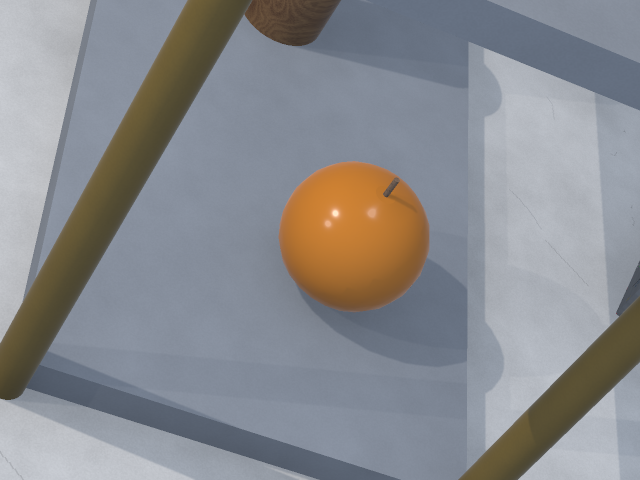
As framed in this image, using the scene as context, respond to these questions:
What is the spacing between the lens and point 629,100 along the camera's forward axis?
0.533 m

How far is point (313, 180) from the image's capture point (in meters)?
0.712

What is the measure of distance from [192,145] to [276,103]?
5.8 centimetres

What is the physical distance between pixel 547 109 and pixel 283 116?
0.181 m

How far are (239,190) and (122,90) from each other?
6.8cm

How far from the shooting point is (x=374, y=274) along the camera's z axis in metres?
0.698

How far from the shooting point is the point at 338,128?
806mm

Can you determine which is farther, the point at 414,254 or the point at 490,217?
the point at 490,217

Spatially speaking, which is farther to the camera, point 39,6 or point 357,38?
point 357,38

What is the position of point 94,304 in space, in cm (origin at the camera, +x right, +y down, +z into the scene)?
(-8.9, 2.5, 68.1)

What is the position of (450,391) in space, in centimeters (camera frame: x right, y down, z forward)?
(5.6, 6.5, 73.7)

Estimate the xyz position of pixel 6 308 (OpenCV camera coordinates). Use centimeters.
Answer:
(-12.4, 2.7, 68.3)

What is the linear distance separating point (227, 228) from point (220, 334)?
5.7 centimetres

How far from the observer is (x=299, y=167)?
0.778 m

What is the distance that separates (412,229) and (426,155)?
0.123 meters

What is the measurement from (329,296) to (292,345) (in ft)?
0.085

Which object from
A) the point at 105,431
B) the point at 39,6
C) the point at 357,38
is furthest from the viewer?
the point at 357,38

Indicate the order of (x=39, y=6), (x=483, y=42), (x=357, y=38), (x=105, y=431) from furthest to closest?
(x=357, y=38), (x=39, y=6), (x=105, y=431), (x=483, y=42)

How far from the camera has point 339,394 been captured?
70.9 centimetres

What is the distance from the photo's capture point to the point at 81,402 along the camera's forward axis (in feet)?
2.195

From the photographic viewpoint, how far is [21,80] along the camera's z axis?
2.492 ft

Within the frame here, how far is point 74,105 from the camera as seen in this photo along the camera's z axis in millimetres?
741
